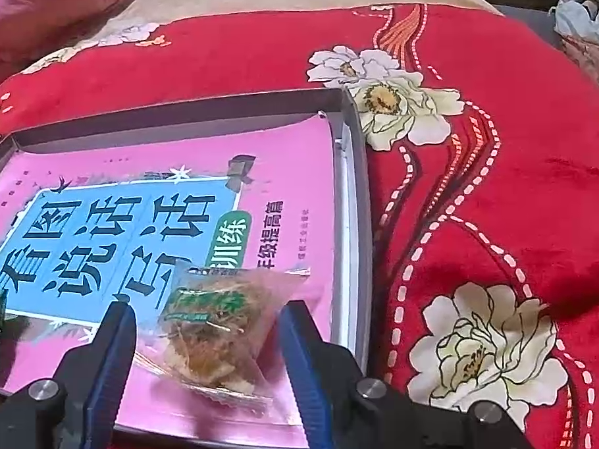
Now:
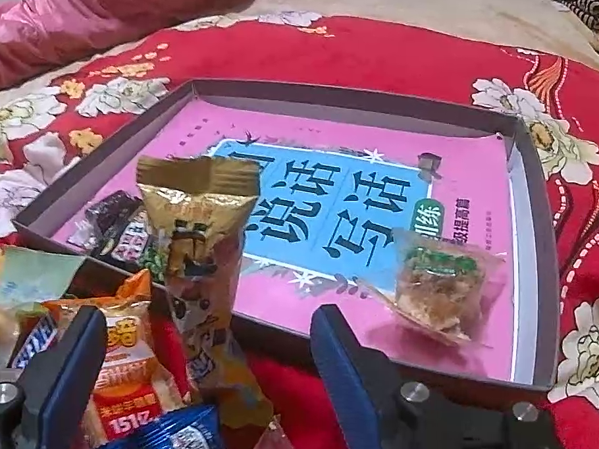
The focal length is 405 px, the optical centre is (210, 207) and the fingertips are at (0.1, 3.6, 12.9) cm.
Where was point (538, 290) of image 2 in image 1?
[358, 298]
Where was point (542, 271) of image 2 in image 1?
[359, 274]
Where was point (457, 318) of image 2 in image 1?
[230, 365]
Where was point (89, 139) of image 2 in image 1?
out of view
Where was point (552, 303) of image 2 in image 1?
[365, 316]
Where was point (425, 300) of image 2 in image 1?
[185, 352]
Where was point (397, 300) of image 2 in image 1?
[167, 351]
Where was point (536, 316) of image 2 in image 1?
[355, 333]
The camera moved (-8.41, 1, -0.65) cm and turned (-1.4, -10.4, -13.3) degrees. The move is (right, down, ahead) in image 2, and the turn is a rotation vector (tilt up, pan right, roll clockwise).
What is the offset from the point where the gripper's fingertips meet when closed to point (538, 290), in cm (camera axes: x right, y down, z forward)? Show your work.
Match in image 1: (358, 298)
Lens distortion: too large to triangulate
Depth by eye ~ 14.5 cm
Right of the camera ~ 15.9 cm
Down from the camera ~ 4.0 cm
From the fingertips = (right, down, depth) - fingertips = (15.9, 4.0, 14.5) - (0.1, 3.6, 12.9) = (15.8, 0.4, 1.6) cm
Between the fingers? no
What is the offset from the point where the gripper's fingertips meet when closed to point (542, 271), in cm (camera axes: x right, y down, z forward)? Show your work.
Match in image 1: (359, 274)
Lens distortion: too large to triangulate
Depth by eye ~ 14.7 cm
Right of the camera ~ 16.3 cm
Down from the camera ~ 3.2 cm
From the fingertips = (right, down, depth) - fingertips = (16.3, 3.2, 14.7) - (0.1, 3.6, 12.9) = (16.2, -0.4, 1.8) cm
Between the fingers? no
